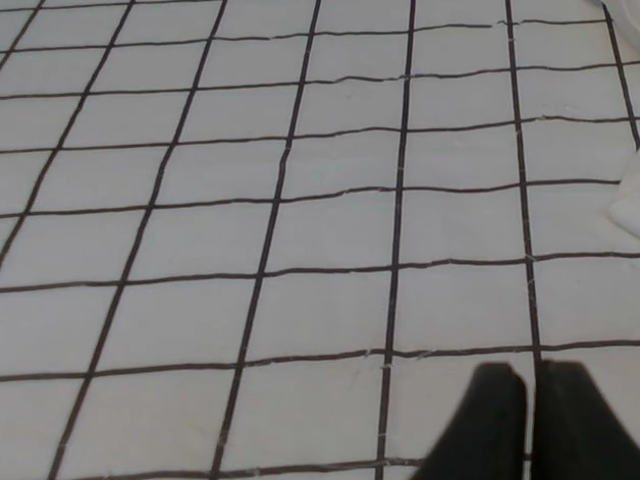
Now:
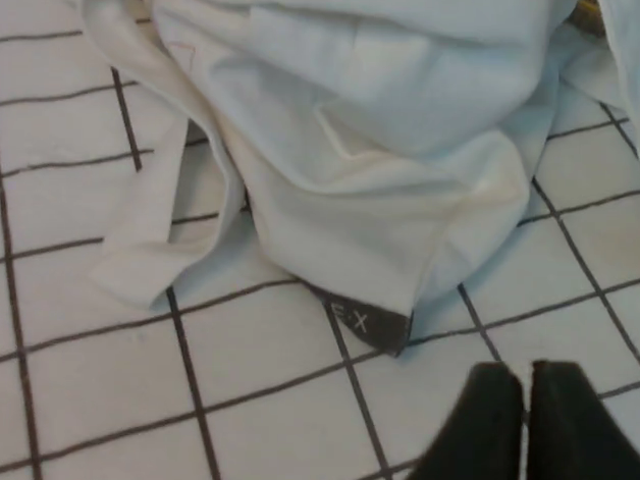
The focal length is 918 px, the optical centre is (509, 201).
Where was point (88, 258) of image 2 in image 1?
[591, 196]
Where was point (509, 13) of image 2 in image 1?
out of view
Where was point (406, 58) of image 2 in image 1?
out of view
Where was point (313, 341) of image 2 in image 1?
out of view
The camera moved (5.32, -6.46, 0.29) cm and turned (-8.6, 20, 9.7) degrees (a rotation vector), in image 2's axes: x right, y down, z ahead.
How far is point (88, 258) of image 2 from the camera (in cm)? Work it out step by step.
Same point in image 1: (591, 196)
Lens distortion: small
Without the rotation = (591, 196) rotated by (8.6, -20, -9.7) degrees = (250, 68)
Disparity in y = 68 - 258 = -190 px
Pixels from centre = 68 - 201 = -133 px
Depth = (focal length * move down - pixels from centre * move ahead) / disparity = (918 * (-6.46) - (-133) * 0.29) / (-190) = (-5930.28 - (-38.57)) / (-190) = -5891.71 / (-190) = 31.0 cm
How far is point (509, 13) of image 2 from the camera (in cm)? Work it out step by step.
Same point in image 1: out of view, so can't triangulate
Depth: about 29.4 cm
